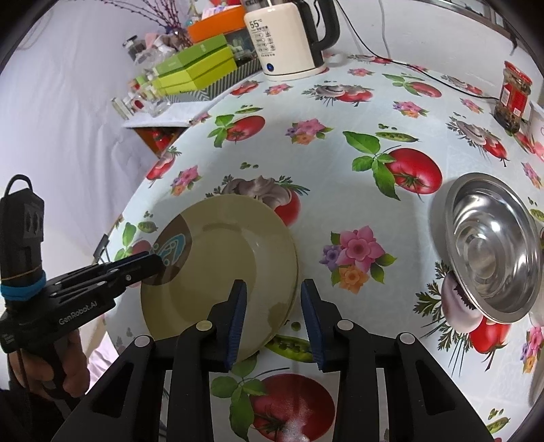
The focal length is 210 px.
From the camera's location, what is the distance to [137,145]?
86.5 cm

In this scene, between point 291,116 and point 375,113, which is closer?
point 375,113

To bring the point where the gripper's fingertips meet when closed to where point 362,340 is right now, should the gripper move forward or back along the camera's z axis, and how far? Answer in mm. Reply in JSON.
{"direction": "back", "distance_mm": 65}

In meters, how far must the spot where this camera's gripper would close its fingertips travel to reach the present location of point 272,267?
0.022

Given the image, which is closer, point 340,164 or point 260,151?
point 340,164

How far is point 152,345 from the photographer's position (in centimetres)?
6.2

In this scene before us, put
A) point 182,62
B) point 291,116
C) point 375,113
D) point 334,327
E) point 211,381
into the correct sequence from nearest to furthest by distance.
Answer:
1. point 334,327
2. point 211,381
3. point 375,113
4. point 291,116
5. point 182,62

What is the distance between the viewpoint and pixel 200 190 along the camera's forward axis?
254mm

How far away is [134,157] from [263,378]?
1159mm

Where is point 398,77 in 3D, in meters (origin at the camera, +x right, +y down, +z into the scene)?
(0.256, -0.312, 0.276)

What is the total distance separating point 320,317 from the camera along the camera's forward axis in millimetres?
82

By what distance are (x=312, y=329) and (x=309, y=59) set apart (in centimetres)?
45.5

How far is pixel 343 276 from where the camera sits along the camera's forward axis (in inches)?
6.07

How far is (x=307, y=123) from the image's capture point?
0.841 feet

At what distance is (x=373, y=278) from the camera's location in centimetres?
14.5

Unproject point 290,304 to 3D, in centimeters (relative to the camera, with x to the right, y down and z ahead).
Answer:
(1.2, 4.9, 13.3)

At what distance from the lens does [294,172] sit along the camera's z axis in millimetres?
219

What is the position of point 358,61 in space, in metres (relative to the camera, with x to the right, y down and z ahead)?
(0.209, -0.406, 0.344)

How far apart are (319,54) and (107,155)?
1027 mm

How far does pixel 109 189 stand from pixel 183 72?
0.817 meters

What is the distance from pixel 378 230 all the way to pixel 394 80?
33.9 cm

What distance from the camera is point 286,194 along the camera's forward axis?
0.208m

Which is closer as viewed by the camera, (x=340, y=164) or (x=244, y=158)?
(x=340, y=164)

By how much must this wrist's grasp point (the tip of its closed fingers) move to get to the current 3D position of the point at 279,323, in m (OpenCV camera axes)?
(0.005, 0.026, 0.002)

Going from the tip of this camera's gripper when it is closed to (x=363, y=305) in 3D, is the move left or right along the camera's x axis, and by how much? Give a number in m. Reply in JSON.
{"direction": "right", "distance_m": 0.067}

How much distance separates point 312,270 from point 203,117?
1.199 ft

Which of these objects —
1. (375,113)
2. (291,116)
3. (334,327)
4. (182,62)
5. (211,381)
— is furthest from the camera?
(182,62)
